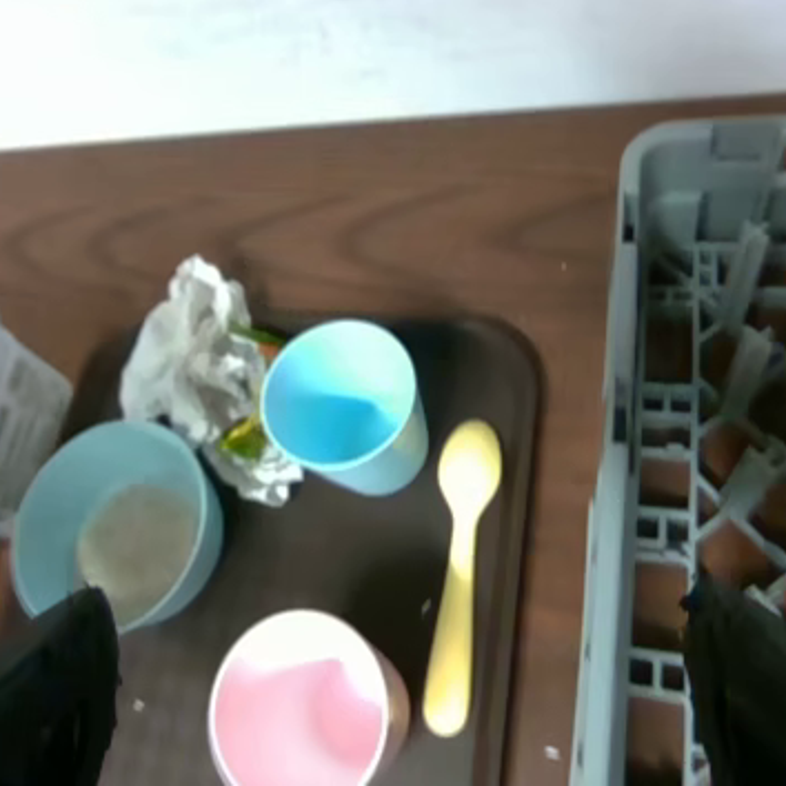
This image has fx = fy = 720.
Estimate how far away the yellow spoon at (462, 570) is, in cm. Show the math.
True span ≈ 16.1 cm
Edge pixels: (452, 736), (473, 419)
Span in pixels = √((473 - 452)² + (736 - 419)²) = 318 px
Depth = focal length · true span / span in pixels = 720 · 16.1 / 318 = 36.5 cm
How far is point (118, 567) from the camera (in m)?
0.422
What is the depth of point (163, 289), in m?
0.516
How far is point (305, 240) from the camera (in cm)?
49.9
